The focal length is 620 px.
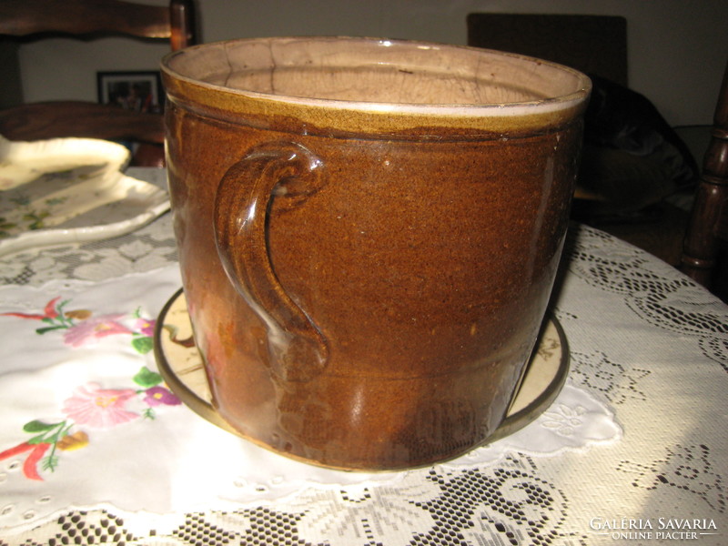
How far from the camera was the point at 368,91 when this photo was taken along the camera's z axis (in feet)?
1.67

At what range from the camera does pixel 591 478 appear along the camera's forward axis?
0.38 meters

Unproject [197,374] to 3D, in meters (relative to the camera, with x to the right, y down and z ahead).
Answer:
(-0.12, 0.07, 0.44)

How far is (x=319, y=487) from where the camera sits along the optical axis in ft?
1.20

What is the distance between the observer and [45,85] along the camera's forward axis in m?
2.25

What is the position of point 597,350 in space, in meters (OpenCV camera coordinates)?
(0.20, 0.07, 0.52)

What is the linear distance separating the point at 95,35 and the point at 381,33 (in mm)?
1102

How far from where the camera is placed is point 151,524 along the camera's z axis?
1.09ft

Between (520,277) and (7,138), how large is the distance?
803 millimetres

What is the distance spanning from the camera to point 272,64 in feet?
1.55

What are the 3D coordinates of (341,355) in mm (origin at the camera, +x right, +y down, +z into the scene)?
(-12, 44, 328)

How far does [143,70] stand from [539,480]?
2341 millimetres

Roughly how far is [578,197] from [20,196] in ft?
6.33

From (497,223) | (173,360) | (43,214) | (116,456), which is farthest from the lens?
(43,214)

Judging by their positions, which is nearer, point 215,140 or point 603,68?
point 215,140

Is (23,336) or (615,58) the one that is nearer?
(23,336)

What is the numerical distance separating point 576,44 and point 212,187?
9.65 feet

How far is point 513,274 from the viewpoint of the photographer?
13.0 inches

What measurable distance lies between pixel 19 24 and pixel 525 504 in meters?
1.00

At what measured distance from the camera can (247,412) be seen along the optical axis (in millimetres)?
383

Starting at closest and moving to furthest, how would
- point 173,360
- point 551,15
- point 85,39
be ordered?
point 173,360 < point 85,39 < point 551,15

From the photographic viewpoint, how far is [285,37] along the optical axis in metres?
0.48

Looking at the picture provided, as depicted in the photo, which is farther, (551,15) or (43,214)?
(551,15)
